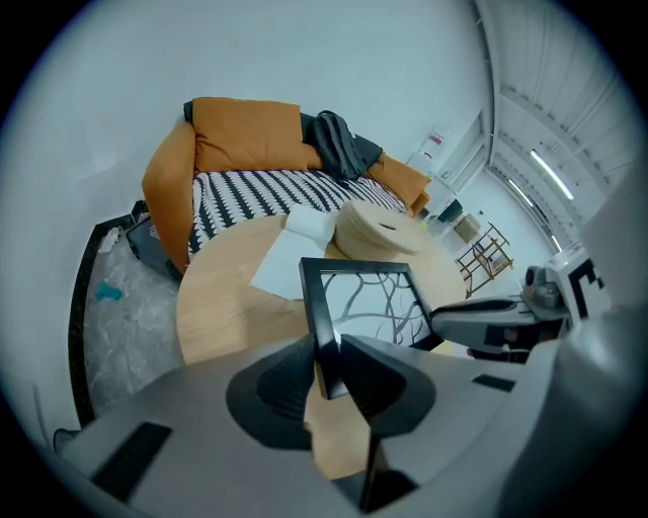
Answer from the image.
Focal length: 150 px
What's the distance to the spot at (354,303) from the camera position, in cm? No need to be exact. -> 13 centimeters
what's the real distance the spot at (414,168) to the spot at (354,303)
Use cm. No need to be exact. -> 216 centimeters
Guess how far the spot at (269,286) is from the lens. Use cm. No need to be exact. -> 23 centimeters
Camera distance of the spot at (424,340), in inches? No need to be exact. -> 5 inches
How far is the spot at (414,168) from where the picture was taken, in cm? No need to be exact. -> 157 centimeters
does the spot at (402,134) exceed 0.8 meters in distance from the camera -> Yes
